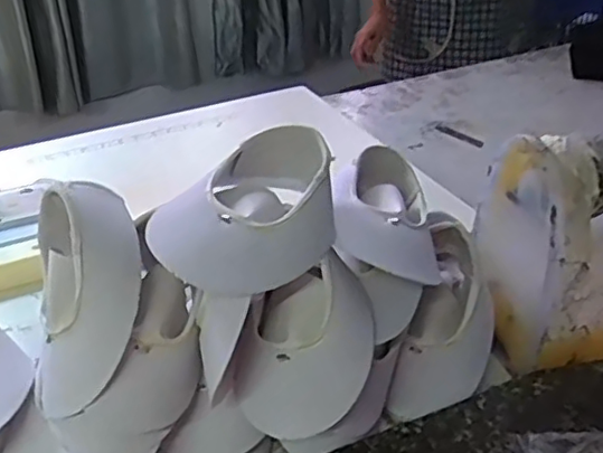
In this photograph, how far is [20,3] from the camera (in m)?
1.866

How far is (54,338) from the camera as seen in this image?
0.466m

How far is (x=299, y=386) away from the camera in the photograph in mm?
496

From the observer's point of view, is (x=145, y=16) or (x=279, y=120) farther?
(x=145, y=16)

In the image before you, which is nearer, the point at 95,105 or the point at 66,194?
the point at 66,194

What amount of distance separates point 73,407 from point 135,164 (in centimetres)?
52.5

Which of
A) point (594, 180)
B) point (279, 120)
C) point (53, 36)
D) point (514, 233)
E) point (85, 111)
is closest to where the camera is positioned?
point (594, 180)

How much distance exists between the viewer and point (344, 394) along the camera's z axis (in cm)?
48.1

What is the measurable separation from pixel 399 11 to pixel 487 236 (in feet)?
3.947

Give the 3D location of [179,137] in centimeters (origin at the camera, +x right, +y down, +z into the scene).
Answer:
(-18.3, -13.4, 100.5)

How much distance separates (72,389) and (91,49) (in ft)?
5.968

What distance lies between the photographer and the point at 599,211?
0.551 metres

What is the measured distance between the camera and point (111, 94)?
7.114 ft

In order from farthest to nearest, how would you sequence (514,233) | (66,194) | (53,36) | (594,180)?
1. (53,36)
2. (514,233)
3. (594,180)
4. (66,194)

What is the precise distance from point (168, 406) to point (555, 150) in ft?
1.130

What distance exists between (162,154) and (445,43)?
966mm

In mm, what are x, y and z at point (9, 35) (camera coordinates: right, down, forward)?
(-848, -556, 1911)

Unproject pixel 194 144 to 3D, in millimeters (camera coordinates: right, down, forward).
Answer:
(-157, -120, 984)

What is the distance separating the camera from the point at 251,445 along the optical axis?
0.491 m

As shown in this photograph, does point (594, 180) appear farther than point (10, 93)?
No

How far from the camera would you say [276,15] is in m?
2.171

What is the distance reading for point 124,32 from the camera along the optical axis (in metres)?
2.108

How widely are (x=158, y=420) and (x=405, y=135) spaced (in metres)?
0.692
